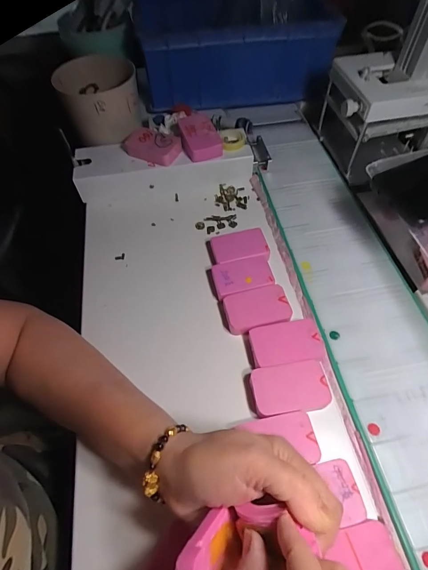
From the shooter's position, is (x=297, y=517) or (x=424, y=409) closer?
(x=297, y=517)

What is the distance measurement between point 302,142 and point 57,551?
2.034 feet

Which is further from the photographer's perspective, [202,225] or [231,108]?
[231,108]

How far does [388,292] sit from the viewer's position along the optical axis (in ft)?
1.268

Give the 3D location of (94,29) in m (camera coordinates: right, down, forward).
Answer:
(-0.203, -0.434, 0.562)

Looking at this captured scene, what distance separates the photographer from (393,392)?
0.324 m

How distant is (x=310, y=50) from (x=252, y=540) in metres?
0.700

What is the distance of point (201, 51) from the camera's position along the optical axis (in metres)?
0.534

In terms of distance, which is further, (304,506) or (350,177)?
(350,177)

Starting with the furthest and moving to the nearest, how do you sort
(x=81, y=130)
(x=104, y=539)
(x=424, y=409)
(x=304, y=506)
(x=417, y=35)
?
(x=81, y=130)
(x=417, y=35)
(x=424, y=409)
(x=104, y=539)
(x=304, y=506)

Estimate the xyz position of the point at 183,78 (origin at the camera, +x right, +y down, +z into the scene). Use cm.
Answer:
(-5.3, -35.8, 57.5)

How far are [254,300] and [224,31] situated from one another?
1.538 ft

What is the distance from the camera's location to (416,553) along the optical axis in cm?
25.9

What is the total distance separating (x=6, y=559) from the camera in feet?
0.697

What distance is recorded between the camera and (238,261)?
40.7 cm

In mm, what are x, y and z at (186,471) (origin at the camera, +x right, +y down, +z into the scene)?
(-18, 121, 215)

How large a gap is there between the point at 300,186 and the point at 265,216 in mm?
73

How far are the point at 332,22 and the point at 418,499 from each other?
68.4 cm

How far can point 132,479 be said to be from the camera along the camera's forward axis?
295mm

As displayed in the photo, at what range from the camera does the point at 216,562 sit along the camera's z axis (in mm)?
202

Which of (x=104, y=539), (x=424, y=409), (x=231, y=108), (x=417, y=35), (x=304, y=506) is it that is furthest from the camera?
(x=231, y=108)

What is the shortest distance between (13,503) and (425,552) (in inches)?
12.21

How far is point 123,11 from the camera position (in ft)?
1.785
